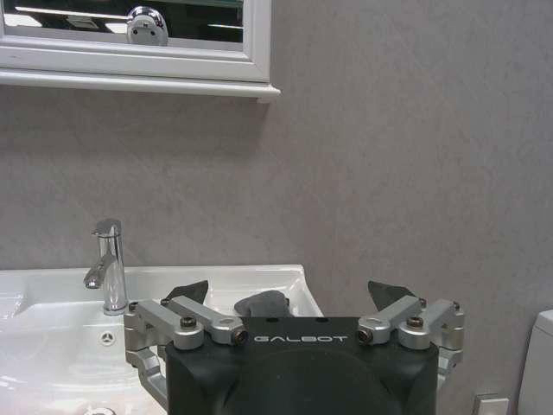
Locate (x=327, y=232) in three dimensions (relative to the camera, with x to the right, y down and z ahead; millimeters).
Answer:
(125, 85, 714)

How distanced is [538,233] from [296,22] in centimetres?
82.4

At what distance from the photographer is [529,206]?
2.534ft

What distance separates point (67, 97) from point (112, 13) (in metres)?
0.186

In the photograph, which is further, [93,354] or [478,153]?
[478,153]

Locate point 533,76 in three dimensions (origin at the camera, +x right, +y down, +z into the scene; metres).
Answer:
(0.617, -0.287, 0.709)

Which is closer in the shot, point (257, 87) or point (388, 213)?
point (257, 87)

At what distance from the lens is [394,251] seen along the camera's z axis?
2.458 feet

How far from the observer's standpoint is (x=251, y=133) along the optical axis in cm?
64.4

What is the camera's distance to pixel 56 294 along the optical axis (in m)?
0.609

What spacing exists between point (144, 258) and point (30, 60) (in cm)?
41.1

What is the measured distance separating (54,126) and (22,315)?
375 millimetres

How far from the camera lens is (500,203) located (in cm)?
76.2

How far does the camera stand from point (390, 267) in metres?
0.756

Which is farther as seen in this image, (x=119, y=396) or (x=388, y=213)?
(x=388, y=213)

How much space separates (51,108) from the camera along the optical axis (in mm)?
574

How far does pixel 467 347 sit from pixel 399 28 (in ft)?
2.866

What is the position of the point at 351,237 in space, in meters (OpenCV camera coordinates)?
(0.184, 0.099, 0.725)

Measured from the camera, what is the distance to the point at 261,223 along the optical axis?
68.3 cm

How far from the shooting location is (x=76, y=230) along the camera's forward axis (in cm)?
62.1

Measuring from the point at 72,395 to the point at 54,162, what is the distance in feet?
1.422
